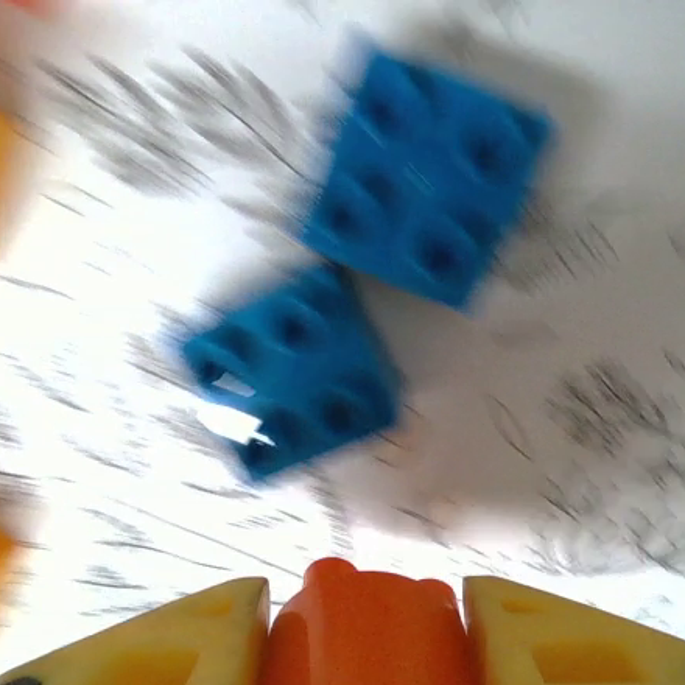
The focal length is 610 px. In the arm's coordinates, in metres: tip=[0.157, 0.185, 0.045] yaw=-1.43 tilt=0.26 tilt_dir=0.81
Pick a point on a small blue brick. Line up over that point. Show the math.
Small blue brick: pixel (296, 358)
Where the gripper would land: (365, 604)
Offset right in the image ≈ -0.013 m
Offset up in the image ≈ 0.034 m
Image right, in the arm's axes = (cos(yaw), sin(yaw)) = (cos(-1.43), sin(-1.43)) = (0.140, -0.990)
Image up, in the arm's axes = (-sin(yaw), cos(yaw)) = (0.990, 0.140)
Move = offset right × image right + offset up × image up = -0.013 × (0.140, -0.990) + 0.034 × (0.990, 0.140) = (0.032, 0.018) m
Target = tip + move = (0.157, 0.185) + (0.032, 0.018) = (0.189, 0.203) m
Distance to move = √(0.032² + 0.018²) = 0.037 m
Lined up before the move (within 0.02 m)? 0.037 ≥ 0.02, so no
